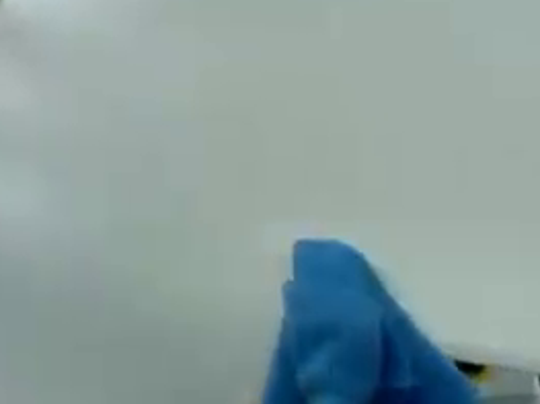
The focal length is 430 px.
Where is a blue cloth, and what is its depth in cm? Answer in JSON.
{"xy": [356, 368], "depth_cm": 10.4}
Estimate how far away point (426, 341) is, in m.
0.11
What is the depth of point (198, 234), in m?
0.18
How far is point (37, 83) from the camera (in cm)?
28.2
